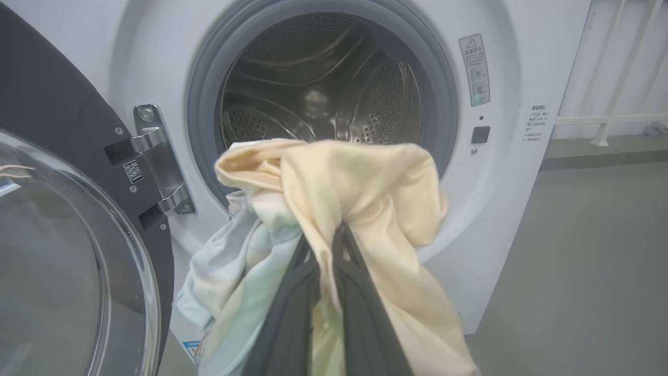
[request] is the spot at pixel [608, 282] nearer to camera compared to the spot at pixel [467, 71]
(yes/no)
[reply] No.
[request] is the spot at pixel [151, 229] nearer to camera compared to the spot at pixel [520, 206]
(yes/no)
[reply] Yes.
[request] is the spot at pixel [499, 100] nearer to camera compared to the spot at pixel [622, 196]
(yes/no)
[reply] Yes.
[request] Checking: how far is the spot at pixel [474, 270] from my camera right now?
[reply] 438 mm.
